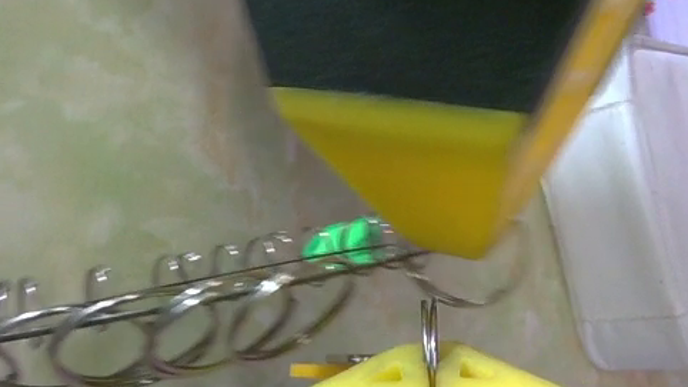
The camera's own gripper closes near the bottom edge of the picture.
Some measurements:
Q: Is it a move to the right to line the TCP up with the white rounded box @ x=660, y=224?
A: yes
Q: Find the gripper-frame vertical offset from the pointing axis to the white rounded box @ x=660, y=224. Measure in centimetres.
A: down: 13.7
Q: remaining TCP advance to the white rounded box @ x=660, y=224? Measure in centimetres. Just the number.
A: 26.5
